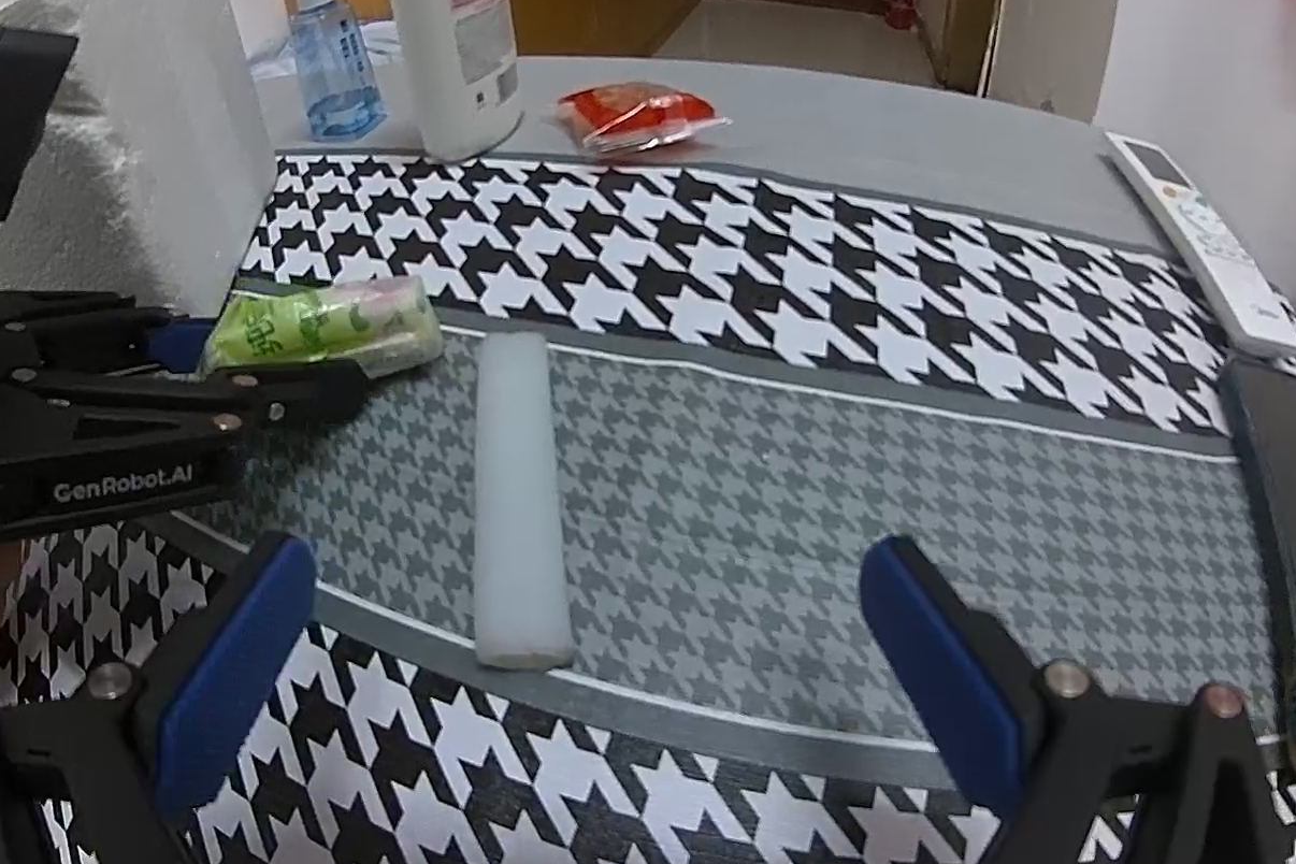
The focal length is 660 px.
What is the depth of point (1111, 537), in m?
0.141
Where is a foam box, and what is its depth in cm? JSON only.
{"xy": [152, 172], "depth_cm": 20.2}
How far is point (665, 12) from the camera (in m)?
2.698
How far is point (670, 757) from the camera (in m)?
0.123
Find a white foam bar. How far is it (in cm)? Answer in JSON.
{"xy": [521, 609], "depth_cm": 14.3}
